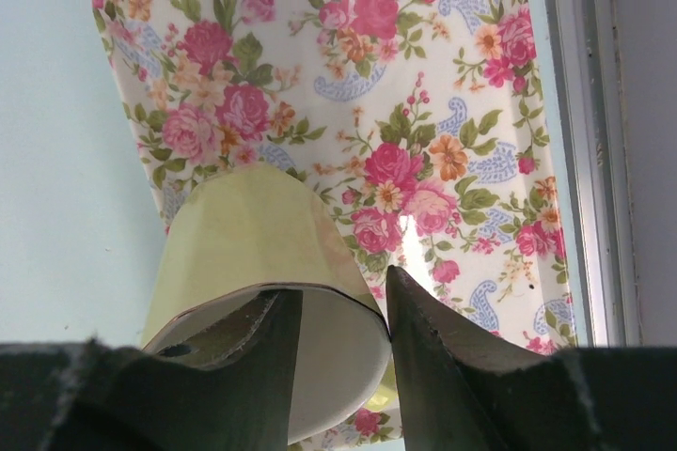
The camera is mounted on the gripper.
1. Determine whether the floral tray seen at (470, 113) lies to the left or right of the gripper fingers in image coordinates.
right
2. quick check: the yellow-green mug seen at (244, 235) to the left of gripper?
yep
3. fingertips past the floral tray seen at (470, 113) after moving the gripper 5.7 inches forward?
yep
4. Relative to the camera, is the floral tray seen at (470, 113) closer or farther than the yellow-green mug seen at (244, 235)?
farther
